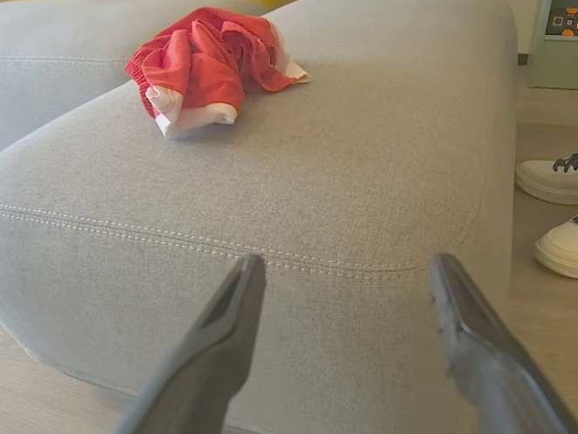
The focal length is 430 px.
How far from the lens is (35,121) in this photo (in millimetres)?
999

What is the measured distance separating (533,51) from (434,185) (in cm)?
128.0

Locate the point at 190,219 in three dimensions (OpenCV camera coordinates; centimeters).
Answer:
(-7.8, 0.2, 36.2)

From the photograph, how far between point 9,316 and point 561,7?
1627mm

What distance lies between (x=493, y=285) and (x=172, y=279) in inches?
10.30

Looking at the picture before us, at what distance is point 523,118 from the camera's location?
3.840 feet

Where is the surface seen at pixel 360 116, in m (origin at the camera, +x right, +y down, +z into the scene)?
(0.070, -0.100, 0.420)

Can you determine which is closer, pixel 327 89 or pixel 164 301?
pixel 164 301

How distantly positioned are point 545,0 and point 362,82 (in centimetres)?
111.5

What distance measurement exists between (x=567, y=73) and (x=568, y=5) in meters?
0.23

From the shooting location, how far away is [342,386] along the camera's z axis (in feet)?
1.10

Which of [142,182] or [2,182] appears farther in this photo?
[2,182]

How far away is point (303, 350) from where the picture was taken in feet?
1.09

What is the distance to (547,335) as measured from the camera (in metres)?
0.61

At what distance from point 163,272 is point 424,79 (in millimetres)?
349

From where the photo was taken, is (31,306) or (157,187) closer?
(157,187)

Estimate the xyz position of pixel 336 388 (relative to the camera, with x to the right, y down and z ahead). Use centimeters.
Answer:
(3.7, 13.6, 34.0)

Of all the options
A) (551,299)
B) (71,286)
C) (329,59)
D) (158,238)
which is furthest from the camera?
(551,299)

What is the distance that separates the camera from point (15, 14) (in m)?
1.15

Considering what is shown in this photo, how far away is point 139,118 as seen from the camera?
0.49 meters

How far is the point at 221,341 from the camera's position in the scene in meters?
0.08

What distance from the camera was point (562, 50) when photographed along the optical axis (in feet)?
4.10

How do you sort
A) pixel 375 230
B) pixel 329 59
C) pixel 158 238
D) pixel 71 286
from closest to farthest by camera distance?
pixel 375 230 → pixel 158 238 → pixel 71 286 → pixel 329 59
